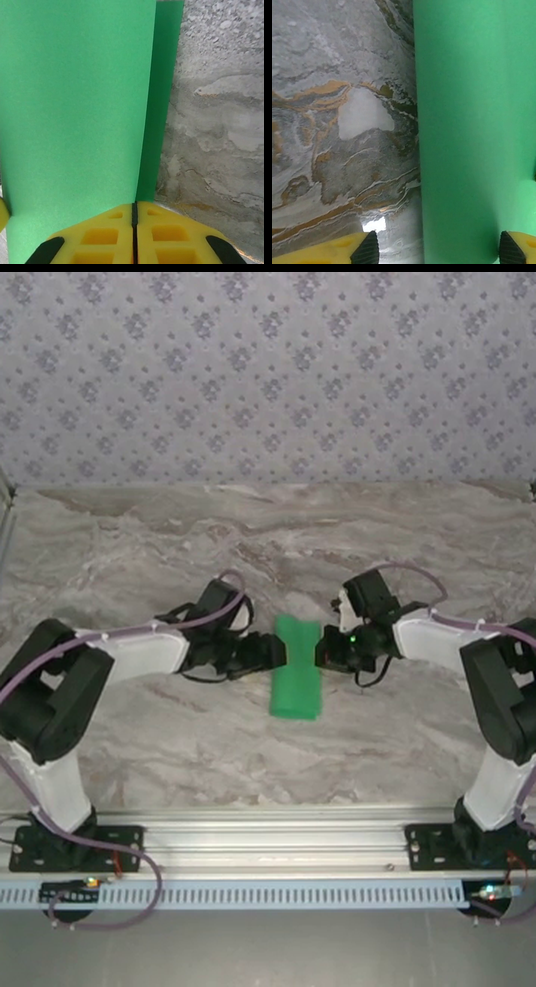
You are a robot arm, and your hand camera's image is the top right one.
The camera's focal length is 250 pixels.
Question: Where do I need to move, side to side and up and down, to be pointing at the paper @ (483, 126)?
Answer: Go 1.6 centimetres right and 4.2 centimetres up.

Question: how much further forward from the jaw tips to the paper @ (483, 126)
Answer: Approx. 1.5 centimetres.

